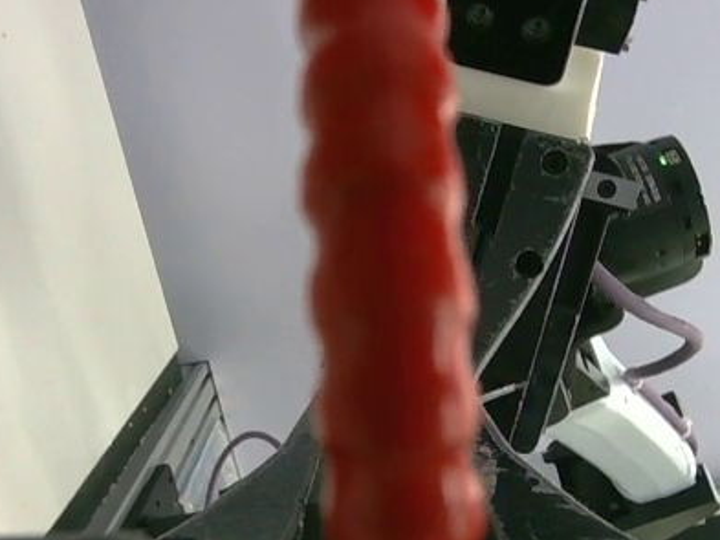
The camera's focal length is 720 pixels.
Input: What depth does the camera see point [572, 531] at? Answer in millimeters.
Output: Approx. 73 mm.
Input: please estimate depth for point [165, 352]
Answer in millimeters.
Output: Approx. 729 mm.
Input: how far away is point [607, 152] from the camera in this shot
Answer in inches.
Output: Approx. 11.9 in.
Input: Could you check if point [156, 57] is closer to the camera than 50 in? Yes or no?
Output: Yes.
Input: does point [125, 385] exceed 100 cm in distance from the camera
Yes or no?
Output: No.
